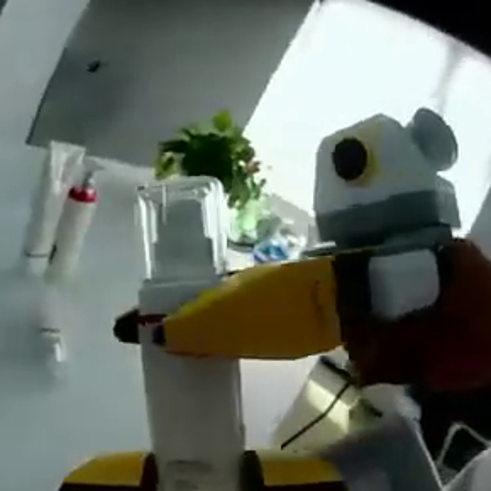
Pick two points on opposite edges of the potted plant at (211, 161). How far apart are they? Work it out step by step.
Actual size: about 36.3 cm
Edge pixels: (179, 134), (260, 202)
Apparent size = sqrt((260 - 179)^2 + (202 - 134)^2) = 106 px
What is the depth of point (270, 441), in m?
0.384
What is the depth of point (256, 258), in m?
1.061
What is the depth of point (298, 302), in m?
0.091
